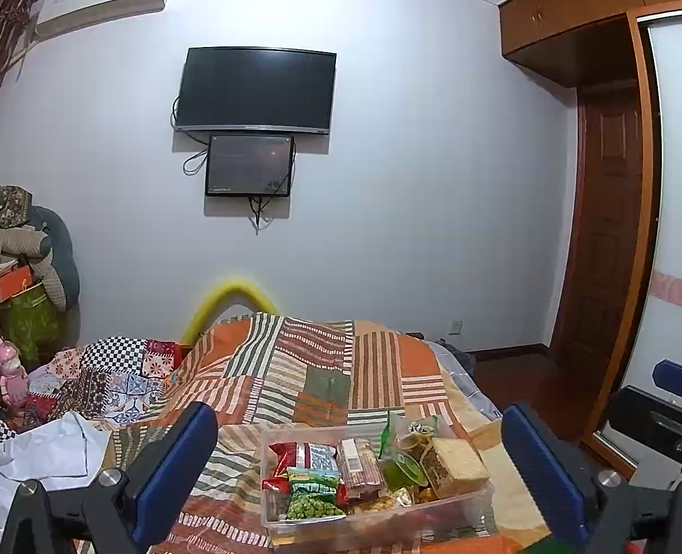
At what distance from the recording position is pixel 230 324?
3.098ft

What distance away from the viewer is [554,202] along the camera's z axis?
201.3 cm

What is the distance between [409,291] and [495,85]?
140.6 cm

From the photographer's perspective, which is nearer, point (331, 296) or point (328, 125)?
point (328, 125)

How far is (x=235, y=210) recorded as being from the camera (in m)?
1.573

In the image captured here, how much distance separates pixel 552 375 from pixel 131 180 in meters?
2.757

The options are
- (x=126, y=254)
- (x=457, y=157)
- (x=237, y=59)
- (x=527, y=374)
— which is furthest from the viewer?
(x=527, y=374)

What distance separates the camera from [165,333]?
159.8 centimetres

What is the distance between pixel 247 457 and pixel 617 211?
2.266m

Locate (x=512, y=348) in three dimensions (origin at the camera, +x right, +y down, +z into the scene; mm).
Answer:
(1220, 497, 2196)

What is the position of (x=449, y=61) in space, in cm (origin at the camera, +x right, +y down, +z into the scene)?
(59.7, -126.7, 164.0)

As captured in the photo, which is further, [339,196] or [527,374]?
[527,374]

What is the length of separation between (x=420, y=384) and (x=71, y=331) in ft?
5.880

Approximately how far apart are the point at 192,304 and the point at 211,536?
4.776ft

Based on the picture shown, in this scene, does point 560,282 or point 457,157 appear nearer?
point 457,157

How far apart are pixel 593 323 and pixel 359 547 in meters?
2.163

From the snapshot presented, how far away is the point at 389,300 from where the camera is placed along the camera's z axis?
1.871m

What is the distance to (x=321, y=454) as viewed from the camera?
0.367 m

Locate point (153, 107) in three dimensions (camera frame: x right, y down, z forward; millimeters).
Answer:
(-922, -846, 1355)

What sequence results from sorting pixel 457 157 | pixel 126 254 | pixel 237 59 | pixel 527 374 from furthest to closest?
pixel 527 374 > pixel 457 157 > pixel 126 254 > pixel 237 59

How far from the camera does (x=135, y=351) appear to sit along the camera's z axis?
958mm

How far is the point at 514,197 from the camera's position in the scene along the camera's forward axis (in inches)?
75.86

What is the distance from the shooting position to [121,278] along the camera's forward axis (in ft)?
4.871
